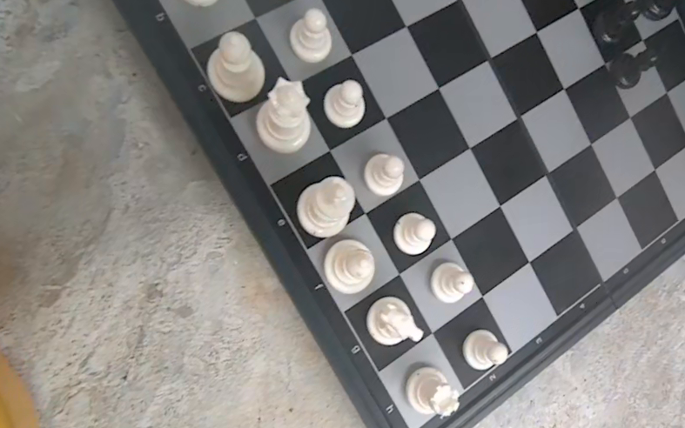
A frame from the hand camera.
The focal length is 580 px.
How far into the scene is the spot at [524, 141], counting from the camera?
A: 13.6 centimetres B: 26.0 centimetres
B: 26.0 centimetres
How far does the spot at [462, 35] sit from the spot at [299, 369]?
A: 7.4 centimetres B: 15.4 centimetres
B: 15.4 centimetres
For this image, determine the depth of the spot at [462, 35].
A: 109.3 centimetres B: 42.1 centimetres C: 26.1 centimetres D: 67.8 centimetres
C: 26.1 centimetres
So how far is the spot at [524, 141] from the spot at [199, 355]?
A: 16.3 centimetres B: 8.7 centimetres C: 4.6 centimetres D: 2.5 centimetres
A: 16.3 centimetres
What is the distance between the spot at [302, 352] and the spot at [604, 312], measured point to point?
A: 9.8 centimetres B: 4.9 centimetres C: 6.9 centimetres D: 13.9 centimetres
D: 13.9 centimetres
depth from camera for the spot at [199, 355]
A: 50.6 centimetres B: 24.8 centimetres
B: 24.8 centimetres
Give the depth of the spot at [299, 369] relative to the camera.
A: 25.3 centimetres B: 17.9 centimetres C: 12.7 centimetres D: 9.0 centimetres
A: 25.3 centimetres
